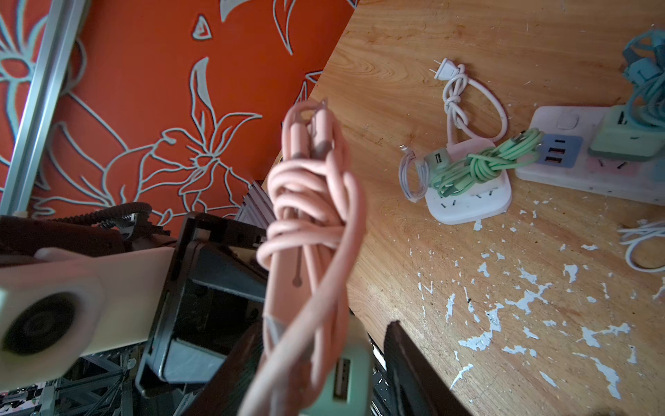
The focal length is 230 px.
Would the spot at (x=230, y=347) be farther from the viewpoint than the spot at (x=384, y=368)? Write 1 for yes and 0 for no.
0

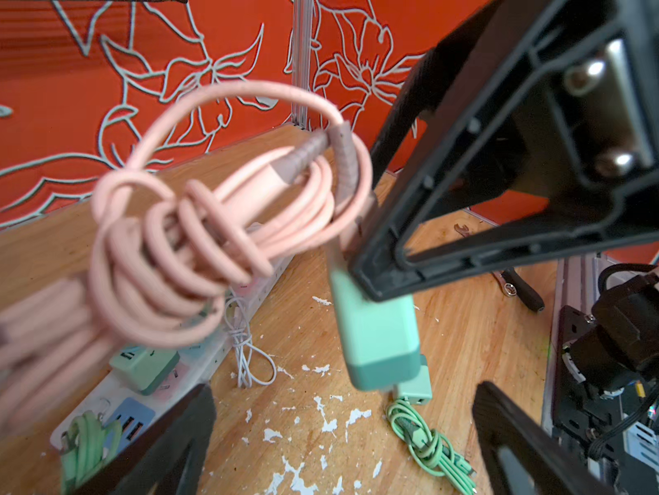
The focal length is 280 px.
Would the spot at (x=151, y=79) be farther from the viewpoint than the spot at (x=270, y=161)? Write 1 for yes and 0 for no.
1

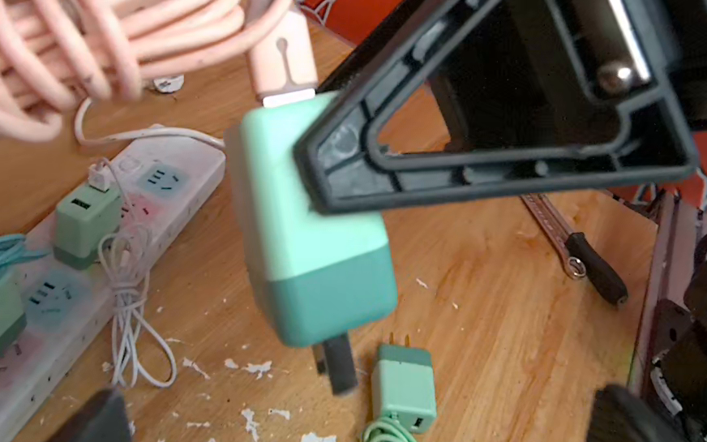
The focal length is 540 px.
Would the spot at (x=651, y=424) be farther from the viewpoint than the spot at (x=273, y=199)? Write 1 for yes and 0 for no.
0

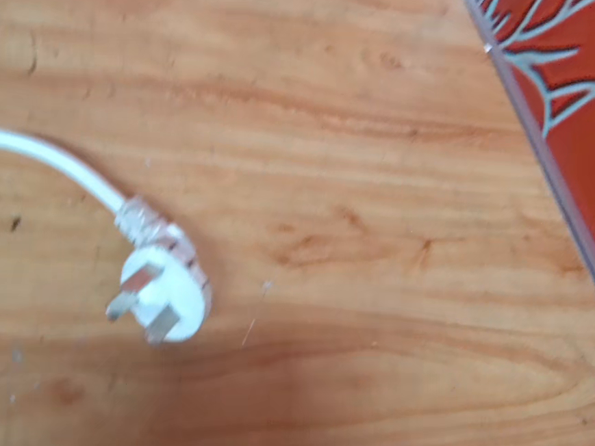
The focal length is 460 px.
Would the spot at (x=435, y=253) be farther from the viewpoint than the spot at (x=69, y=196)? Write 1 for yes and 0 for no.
1

